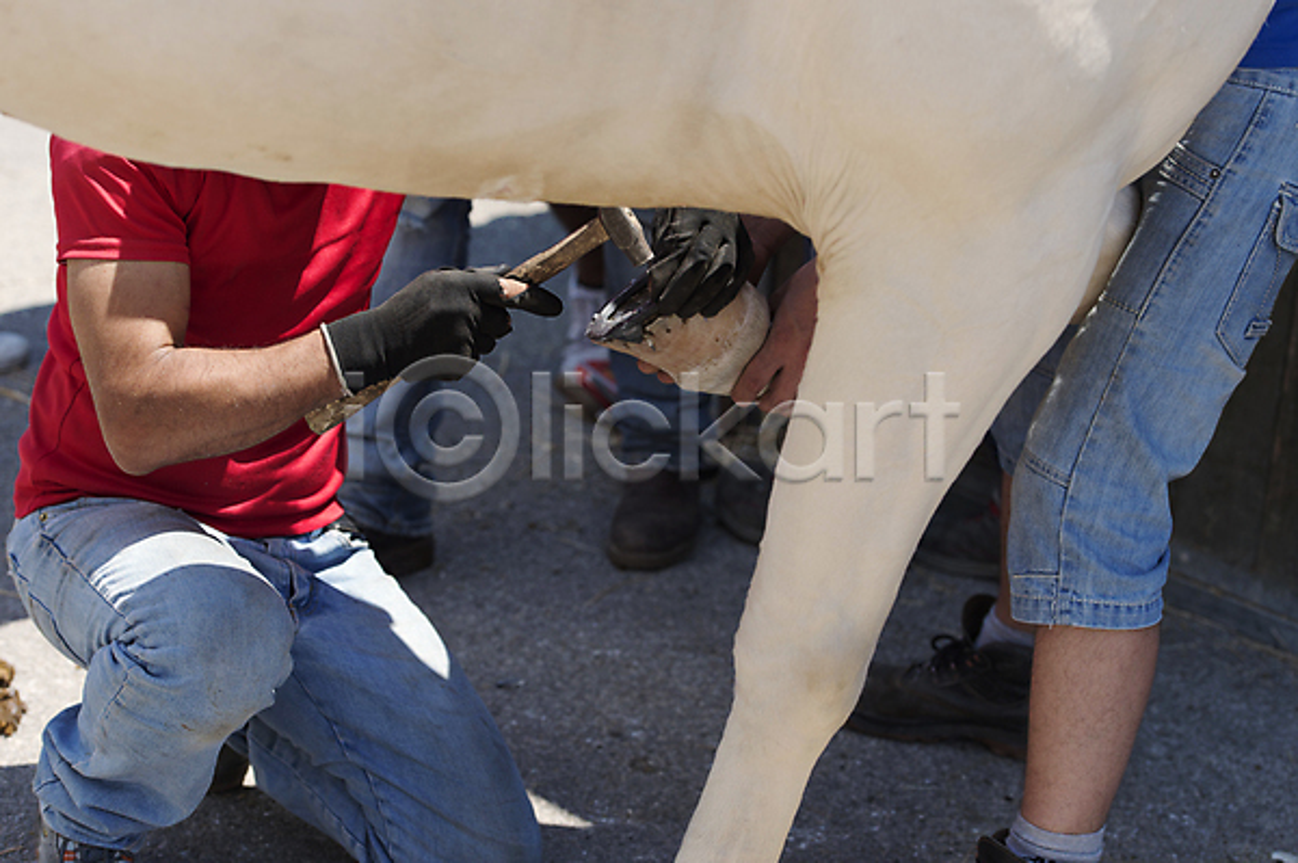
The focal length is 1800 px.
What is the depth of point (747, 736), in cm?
140.7
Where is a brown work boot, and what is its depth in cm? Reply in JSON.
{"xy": [654, 522], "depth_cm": 227.4}
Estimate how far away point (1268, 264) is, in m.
1.51
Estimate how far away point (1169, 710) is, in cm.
193.5
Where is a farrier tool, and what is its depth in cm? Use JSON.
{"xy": [524, 273], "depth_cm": 154.9}
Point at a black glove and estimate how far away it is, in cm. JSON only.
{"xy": [429, 323], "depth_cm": 152.8}
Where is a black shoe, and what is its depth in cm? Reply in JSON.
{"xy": [952, 693], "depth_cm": 188.1}
